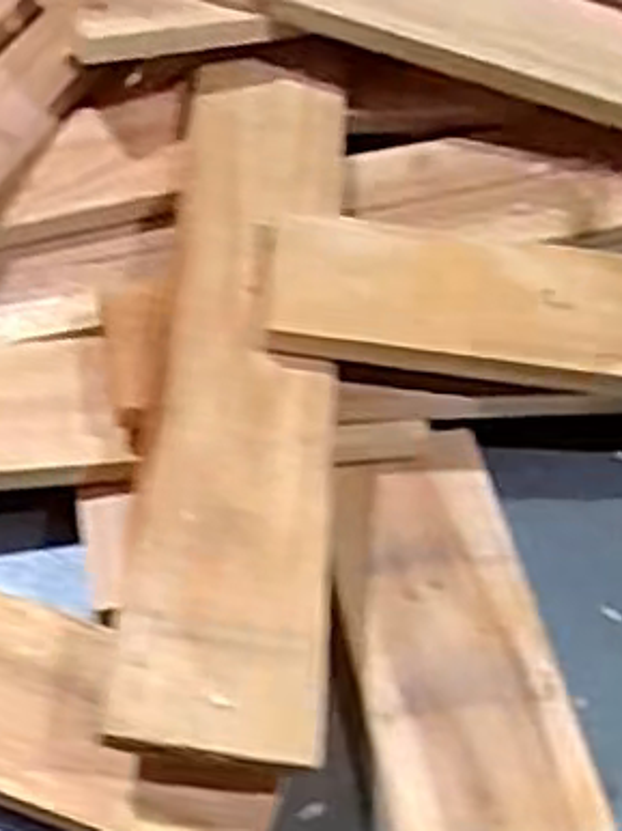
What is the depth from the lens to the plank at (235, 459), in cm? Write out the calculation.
Opposite edges: (302, 75), (204, 754)
Real size across the line of sight ≈ 31.1 cm
Size in pixels = sqrt((302 - 204)^2 + (754 - 75)^2) = 686 px
Focal length ≈ 1250 px
Distance from the camera = focal length * real size / size in pixels = 1250 * 31.1 / 686 = 56.7 cm
